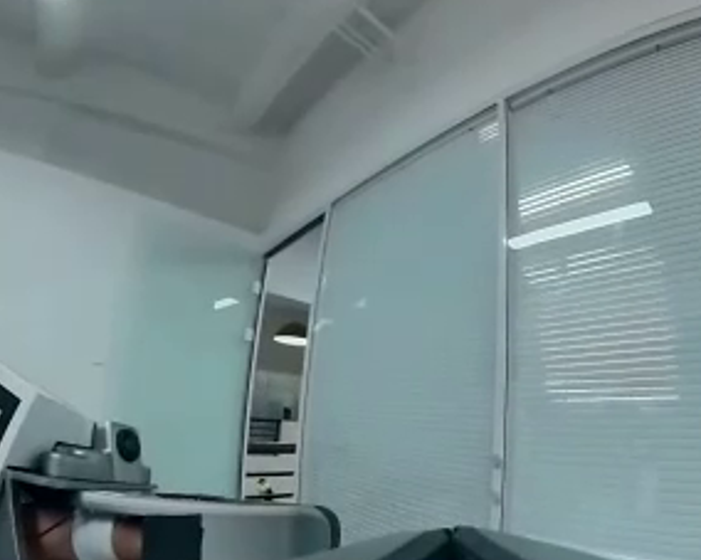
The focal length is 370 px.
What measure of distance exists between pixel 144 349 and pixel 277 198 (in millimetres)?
1522

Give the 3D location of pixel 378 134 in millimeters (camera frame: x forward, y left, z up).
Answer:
(2053, -131, 799)

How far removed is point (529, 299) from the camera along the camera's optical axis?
991 millimetres

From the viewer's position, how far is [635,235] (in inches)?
30.74

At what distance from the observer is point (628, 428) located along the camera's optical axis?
0.643 m

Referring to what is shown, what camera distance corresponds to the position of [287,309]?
289.0 centimetres

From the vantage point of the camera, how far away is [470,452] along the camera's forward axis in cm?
98.8

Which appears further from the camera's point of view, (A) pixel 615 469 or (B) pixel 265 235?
(B) pixel 265 235

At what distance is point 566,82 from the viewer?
1.130 metres

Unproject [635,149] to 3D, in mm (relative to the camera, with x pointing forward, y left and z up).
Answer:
(847, -766, 412)

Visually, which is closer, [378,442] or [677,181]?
[677,181]

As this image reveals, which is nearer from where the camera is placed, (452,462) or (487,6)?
(452,462)

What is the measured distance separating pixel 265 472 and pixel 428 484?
195.9 cm

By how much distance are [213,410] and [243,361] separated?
42.6 centimetres

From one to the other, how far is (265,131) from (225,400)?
229.6cm

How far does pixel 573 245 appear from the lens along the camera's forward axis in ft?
3.041

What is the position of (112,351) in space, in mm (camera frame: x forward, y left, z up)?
(2479, 1655, -423)

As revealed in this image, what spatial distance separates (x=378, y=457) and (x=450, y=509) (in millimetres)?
405

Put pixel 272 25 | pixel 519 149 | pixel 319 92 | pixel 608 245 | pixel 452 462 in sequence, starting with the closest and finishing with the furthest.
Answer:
pixel 608 245
pixel 452 462
pixel 519 149
pixel 272 25
pixel 319 92

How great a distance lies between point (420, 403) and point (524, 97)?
1203 millimetres

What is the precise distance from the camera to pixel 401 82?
2.057 metres

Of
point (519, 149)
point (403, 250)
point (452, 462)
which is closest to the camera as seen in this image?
point (452, 462)

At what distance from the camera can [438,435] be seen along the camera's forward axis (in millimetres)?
1119
